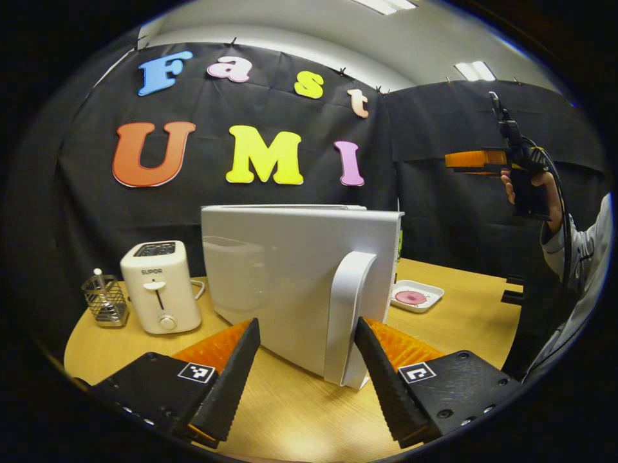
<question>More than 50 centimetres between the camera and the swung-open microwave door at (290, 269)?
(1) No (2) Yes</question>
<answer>1</answer>
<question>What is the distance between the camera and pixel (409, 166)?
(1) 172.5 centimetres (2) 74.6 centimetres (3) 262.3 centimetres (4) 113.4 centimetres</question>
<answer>4</answer>
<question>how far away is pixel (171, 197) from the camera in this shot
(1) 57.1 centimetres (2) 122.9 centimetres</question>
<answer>1</answer>
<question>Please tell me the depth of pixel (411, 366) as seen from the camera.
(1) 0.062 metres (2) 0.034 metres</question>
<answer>1</answer>
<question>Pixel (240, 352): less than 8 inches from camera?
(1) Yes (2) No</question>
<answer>1</answer>
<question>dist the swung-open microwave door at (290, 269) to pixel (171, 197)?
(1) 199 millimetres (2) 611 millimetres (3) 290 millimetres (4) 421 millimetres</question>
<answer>2</answer>
